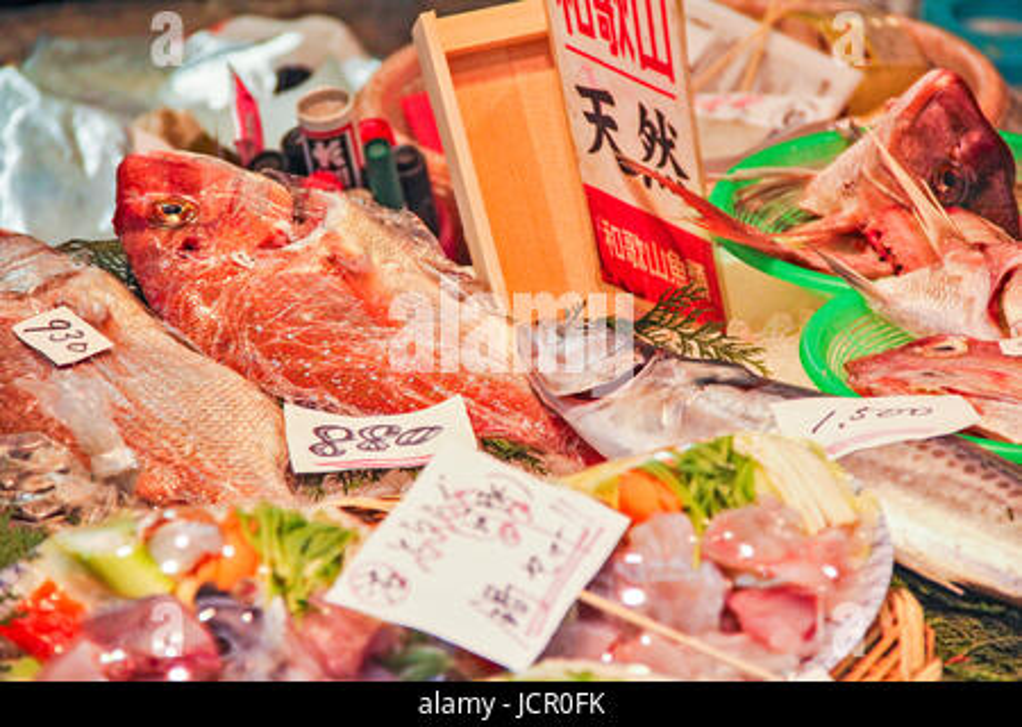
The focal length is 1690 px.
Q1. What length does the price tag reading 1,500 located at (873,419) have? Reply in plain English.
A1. Roughly 10.0 cm.

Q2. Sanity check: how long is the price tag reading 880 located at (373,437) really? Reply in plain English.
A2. Maybe 9.7 cm.

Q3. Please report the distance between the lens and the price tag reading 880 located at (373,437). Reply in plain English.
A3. 90.1 cm.

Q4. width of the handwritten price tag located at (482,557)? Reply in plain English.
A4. I'd put it at 12.6 cm.

